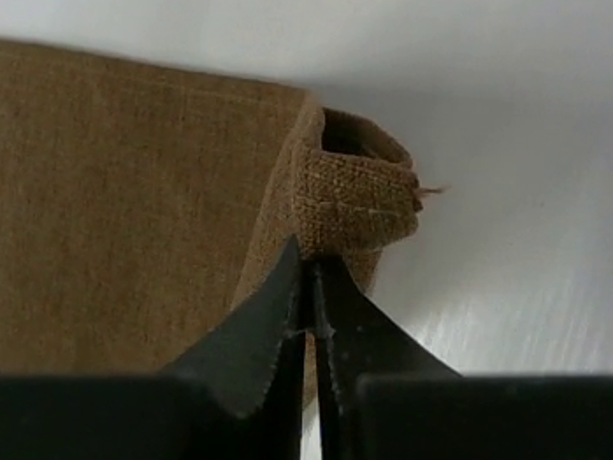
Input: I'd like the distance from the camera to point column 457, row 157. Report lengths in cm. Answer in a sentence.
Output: Point column 457, row 157 is at a depth of 21.2 centimeters.
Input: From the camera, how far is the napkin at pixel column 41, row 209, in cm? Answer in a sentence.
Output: From the viewpoint of this photo, the napkin at pixel column 41, row 209 is 31.0 centimeters away.
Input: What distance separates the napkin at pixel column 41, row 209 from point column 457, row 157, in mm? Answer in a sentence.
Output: The actual distance between the napkin at pixel column 41, row 209 and point column 457, row 157 is close to 193 millimeters.
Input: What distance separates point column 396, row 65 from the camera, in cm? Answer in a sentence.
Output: From the viewpoint of this photo, point column 396, row 65 is 22.0 centimeters away.
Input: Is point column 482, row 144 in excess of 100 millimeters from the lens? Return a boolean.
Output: True
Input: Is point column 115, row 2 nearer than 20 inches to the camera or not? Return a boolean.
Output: True
